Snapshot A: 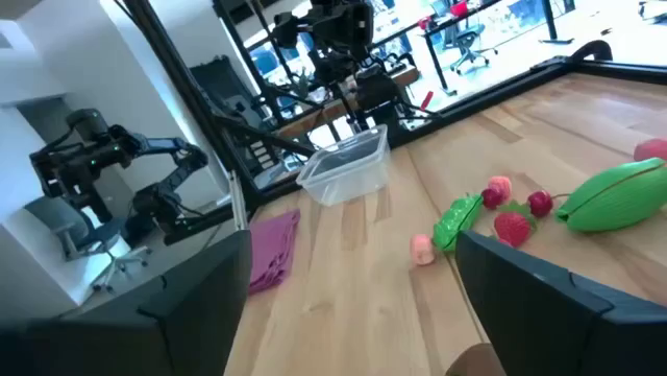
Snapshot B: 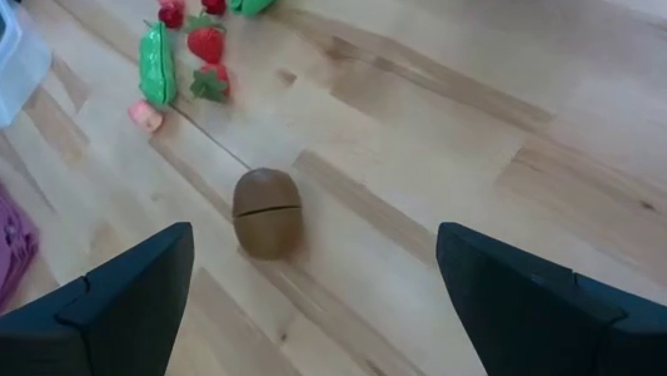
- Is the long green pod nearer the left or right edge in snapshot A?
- right
